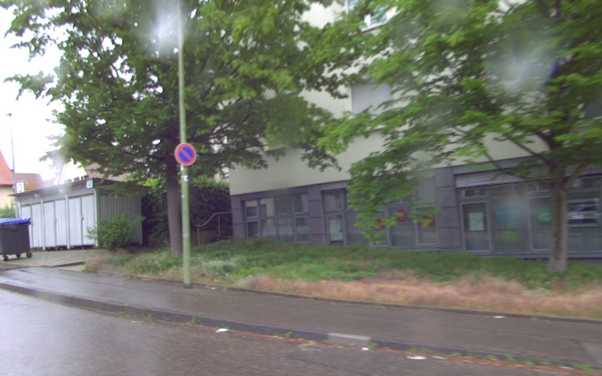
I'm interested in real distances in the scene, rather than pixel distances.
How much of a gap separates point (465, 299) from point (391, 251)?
5.47 metres

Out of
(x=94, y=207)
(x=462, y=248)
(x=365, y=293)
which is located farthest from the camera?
(x=94, y=207)

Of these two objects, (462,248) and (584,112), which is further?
(462,248)

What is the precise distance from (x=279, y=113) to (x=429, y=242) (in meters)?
5.90

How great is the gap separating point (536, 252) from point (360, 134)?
5.94m

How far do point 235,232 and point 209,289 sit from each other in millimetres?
7473

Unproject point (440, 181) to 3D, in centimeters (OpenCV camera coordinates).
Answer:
(348, -16, 1247)

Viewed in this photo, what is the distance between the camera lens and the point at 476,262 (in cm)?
998

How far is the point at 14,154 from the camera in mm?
21110

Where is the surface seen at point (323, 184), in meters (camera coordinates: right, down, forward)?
(0.63, -0.08, 14.31)

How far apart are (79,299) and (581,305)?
14073mm

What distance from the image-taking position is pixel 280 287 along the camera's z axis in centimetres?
817

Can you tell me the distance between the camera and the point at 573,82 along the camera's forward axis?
22.3 feet

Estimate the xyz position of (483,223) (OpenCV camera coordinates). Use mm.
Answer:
(4377, 870, 12045)

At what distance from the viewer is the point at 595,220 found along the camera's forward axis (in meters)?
10.9

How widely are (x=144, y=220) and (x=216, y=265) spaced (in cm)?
609

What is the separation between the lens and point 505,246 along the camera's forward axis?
11.8 m

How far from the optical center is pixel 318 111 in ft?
30.0

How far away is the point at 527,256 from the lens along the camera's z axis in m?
11.4

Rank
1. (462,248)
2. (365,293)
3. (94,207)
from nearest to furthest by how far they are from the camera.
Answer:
(365,293) → (462,248) → (94,207)

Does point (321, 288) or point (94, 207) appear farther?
point (94, 207)

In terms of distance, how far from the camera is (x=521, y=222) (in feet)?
38.7

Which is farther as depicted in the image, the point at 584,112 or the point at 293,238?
the point at 293,238
